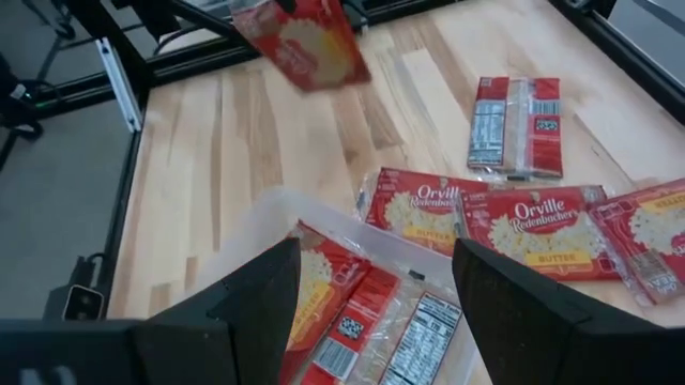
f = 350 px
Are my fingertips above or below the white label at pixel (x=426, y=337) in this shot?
above
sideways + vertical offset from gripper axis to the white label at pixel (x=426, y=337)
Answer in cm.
right by 6.2 / down by 18.0
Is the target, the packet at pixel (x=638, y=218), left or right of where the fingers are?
right
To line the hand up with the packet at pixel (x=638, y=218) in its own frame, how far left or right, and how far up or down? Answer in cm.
right by 28.0 / down by 8.7
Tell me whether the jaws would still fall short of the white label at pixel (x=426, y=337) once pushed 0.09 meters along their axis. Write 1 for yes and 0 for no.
1
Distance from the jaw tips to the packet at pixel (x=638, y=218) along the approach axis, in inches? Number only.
8.7
